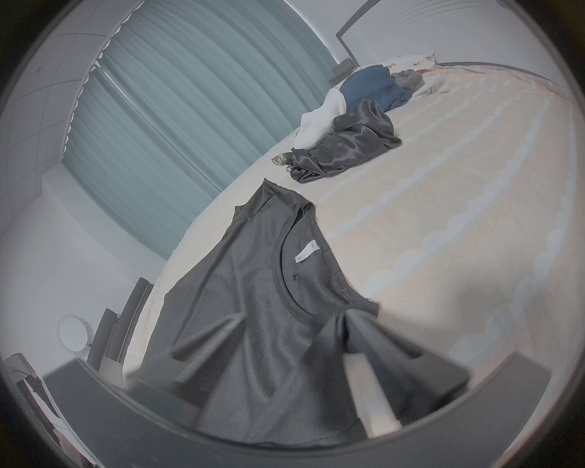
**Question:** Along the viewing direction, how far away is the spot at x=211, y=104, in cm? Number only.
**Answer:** 107.7

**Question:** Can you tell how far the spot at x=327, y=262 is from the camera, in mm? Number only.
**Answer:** 153

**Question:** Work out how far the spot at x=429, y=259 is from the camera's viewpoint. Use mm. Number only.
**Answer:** 96

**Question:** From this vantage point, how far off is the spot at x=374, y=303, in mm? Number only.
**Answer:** 103

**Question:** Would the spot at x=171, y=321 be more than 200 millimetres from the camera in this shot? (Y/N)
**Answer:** Y

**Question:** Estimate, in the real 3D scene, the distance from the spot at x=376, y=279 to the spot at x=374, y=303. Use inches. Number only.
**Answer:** 0.9

